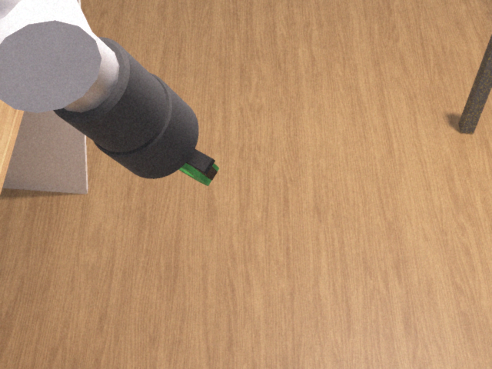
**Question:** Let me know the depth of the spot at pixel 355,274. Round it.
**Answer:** It's roughly 1.9 m from the lens.

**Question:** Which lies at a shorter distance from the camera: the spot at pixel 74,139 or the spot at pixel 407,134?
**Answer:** The spot at pixel 74,139 sits closer.

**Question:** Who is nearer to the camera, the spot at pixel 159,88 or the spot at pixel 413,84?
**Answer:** The spot at pixel 159,88 is the nearer one.

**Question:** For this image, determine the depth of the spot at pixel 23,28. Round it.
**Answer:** I'd say 0.5 m.

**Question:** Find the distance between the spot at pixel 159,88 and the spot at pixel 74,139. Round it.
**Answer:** About 1.2 m apart.

